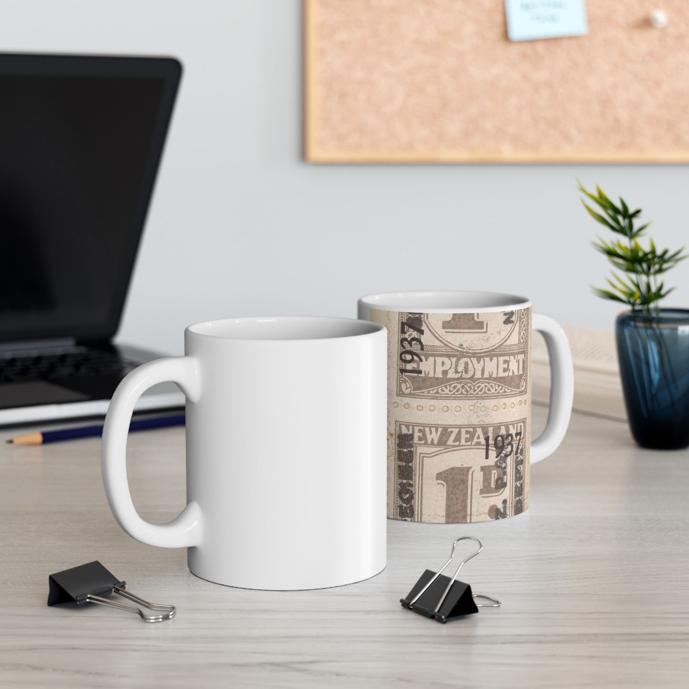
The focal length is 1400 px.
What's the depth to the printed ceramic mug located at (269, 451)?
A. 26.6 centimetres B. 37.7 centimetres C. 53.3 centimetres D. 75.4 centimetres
C
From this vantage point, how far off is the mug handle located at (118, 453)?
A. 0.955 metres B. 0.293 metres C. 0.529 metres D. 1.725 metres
C
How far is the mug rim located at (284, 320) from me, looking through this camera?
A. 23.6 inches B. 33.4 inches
A
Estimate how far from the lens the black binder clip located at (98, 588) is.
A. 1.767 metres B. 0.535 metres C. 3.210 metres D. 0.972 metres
B
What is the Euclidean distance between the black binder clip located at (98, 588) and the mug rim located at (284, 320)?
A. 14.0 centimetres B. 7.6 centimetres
A
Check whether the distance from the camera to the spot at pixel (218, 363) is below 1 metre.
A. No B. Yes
B
